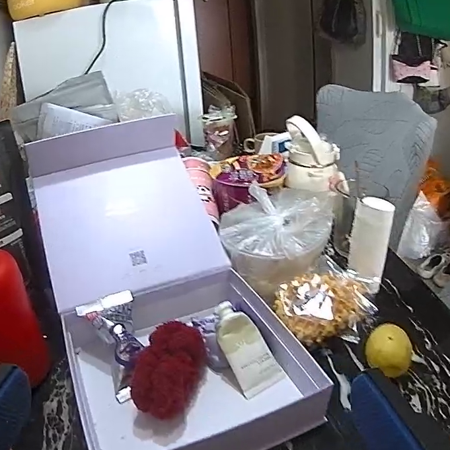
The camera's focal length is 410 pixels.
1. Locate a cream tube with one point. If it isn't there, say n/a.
(248, 357)
